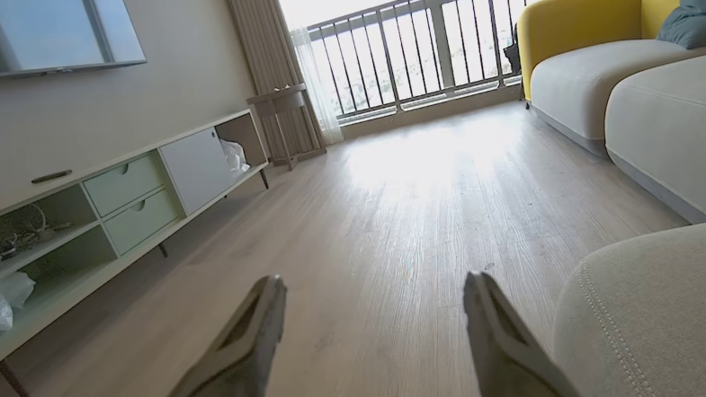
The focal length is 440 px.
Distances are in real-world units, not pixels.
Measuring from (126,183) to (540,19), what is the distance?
215.5 cm

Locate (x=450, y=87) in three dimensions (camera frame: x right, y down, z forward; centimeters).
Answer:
(77.0, -87.8, 353.4)

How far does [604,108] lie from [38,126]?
6.700 feet

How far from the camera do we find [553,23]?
233.4 cm

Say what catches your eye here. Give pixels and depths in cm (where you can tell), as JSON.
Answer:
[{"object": "balcony railing", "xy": [426, 45], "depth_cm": 349.2}, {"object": "low media console", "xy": [65, 242]}]

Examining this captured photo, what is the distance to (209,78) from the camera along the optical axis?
2.882 m

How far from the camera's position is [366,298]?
118.1 centimetres

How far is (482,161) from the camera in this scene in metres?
2.036

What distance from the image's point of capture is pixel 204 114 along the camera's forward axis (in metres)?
2.717

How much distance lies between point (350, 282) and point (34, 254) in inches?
34.78

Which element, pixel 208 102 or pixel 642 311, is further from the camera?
pixel 208 102

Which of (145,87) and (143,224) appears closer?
(143,224)

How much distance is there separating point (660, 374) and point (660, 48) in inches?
64.13

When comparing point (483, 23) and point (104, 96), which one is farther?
point (483, 23)

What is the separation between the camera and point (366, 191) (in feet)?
6.873

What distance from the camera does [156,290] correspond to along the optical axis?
1638 millimetres

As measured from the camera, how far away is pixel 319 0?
3.564 m

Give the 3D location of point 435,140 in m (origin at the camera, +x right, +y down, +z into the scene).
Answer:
(0.500, -0.349, 2.687)
